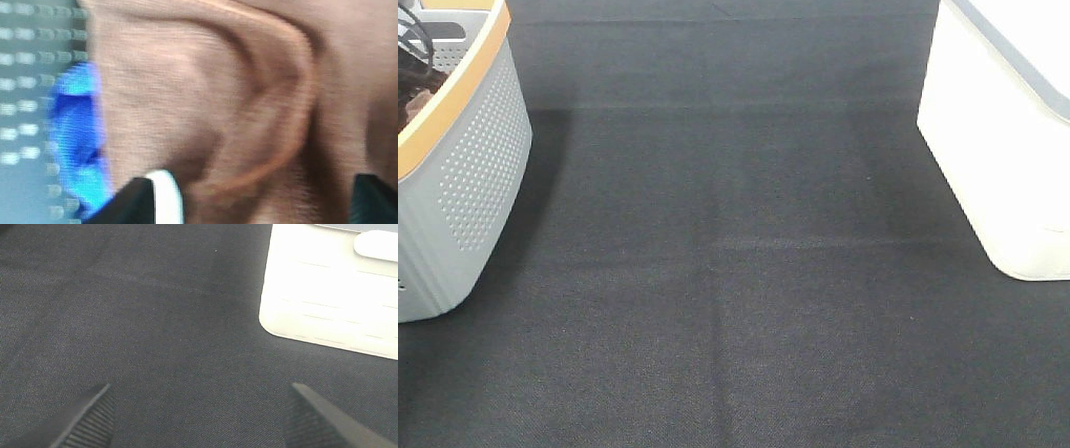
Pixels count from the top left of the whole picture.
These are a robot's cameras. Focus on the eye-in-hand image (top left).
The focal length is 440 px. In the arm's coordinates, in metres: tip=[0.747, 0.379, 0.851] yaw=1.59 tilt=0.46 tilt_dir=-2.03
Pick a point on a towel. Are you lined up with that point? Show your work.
Towel: at (236, 76)
Spot straight below the gripper: (271, 188)
Offset right in the image ≈ -0.020 m
Offset up in the image ≈ 0.031 m
Image right, in the arm's axes = (cos(yaw), sin(yaw)) = (cos(1.59), sin(1.59)) = (-0.019, 1.000)
Image up, in the arm's axes = (-sin(yaw), cos(yaw)) = (-1.000, -0.019)
Move = offset right · image right + offset up · image up = -0.020 · (-0.019, 1.000) + 0.031 · (-1.000, -0.019) = (-0.031, -0.021) m
Goal = tip + move = (0.747, 0.379) + (-0.031, -0.021) = (0.716, 0.358) m
Length of the move = √((-0.031)² + (-0.021)²) = 0.037 m
Lined up (within 0.02 m)? 0.037 ≥ 0.02, so no
